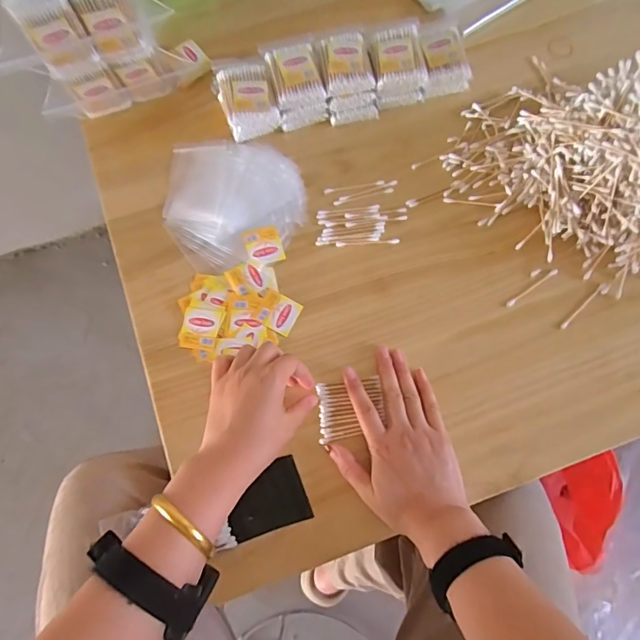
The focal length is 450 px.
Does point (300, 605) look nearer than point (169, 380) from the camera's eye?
No

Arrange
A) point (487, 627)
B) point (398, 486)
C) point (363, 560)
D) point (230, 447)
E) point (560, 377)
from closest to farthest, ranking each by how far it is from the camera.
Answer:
point (487, 627)
point (230, 447)
point (398, 486)
point (560, 377)
point (363, 560)

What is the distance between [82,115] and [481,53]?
506mm

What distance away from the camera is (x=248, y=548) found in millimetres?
437

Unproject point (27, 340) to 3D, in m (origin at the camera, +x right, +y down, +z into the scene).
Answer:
(-0.645, 0.045, 1.001)

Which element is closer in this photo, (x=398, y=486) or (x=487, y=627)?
(x=487, y=627)

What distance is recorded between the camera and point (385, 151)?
21.42 inches

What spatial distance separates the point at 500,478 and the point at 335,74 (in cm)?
46.5

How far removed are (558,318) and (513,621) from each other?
30.7cm

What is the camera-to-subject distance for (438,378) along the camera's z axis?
479 millimetres

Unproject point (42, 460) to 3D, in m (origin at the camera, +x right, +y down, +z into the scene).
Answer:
(-0.579, 0.293, 0.947)

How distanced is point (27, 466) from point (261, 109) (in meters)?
0.881

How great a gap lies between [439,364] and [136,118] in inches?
18.50

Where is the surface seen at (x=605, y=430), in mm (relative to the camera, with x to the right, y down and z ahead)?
(291, 113, 463)

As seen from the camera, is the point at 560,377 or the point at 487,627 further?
the point at 560,377

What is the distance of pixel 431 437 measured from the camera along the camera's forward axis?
1.444 feet

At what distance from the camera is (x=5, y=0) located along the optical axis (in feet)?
1.415

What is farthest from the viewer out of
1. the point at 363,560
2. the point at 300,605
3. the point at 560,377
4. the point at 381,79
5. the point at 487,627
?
the point at 300,605

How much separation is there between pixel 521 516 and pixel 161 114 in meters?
0.614

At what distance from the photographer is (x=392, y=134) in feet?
1.802

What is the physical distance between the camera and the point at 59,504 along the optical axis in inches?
18.18

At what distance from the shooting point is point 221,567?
42.9cm

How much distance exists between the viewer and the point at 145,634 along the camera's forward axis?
297mm
